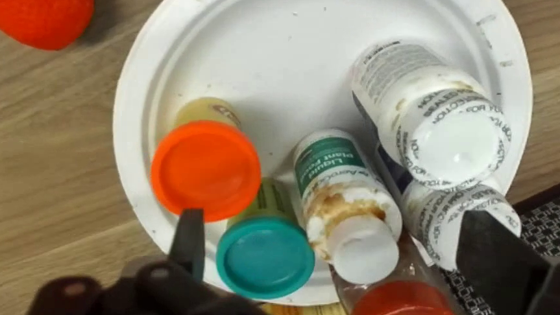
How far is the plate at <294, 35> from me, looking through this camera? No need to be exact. 10 in.
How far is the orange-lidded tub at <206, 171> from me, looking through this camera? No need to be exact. 8 in.
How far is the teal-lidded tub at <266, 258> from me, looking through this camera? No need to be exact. 9 in.
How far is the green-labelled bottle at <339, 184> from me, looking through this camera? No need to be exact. 9 in.
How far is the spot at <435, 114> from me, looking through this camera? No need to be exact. 7 in.
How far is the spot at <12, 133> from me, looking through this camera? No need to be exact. 10 in.
